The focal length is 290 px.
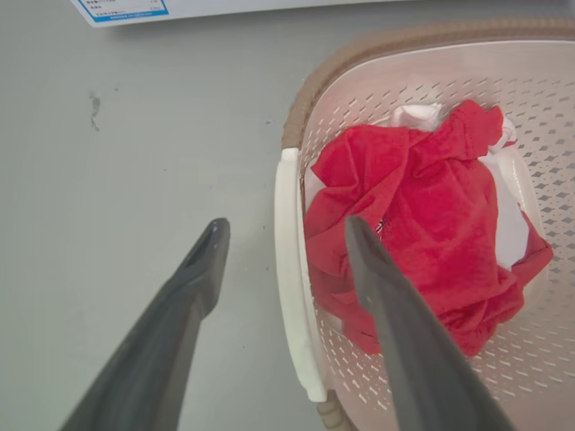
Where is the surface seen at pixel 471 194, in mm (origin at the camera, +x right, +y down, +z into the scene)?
(150, -17, 234)

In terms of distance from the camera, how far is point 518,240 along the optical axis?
264mm

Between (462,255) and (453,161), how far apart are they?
78 millimetres

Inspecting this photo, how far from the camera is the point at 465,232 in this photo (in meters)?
0.23

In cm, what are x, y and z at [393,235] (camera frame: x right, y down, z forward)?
(9.1, 1.7, 25.2)

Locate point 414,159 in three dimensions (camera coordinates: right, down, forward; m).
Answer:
(0.107, -0.047, 0.244)

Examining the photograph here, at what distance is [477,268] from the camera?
9.09 inches

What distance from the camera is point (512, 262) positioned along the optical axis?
0.855 ft

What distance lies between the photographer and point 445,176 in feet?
0.76

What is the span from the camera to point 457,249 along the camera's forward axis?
0.23 meters

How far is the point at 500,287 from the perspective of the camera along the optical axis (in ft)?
0.76

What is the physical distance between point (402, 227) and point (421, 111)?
0.322 ft

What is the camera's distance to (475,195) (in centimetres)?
23.5

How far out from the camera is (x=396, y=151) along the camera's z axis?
0.24 meters

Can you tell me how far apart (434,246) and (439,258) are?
0.038 ft
